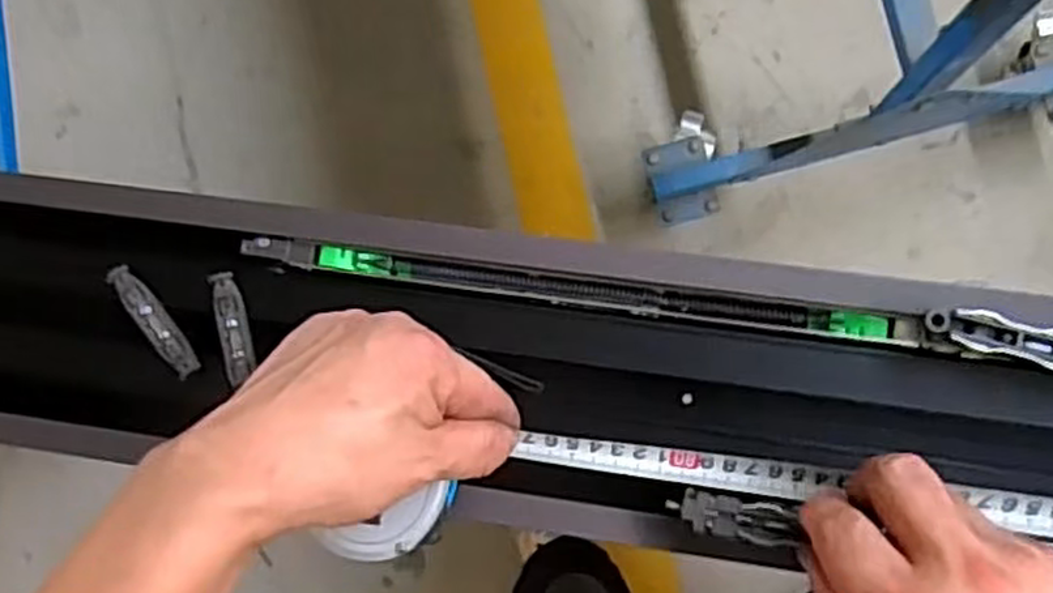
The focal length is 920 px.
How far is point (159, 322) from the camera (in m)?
0.451
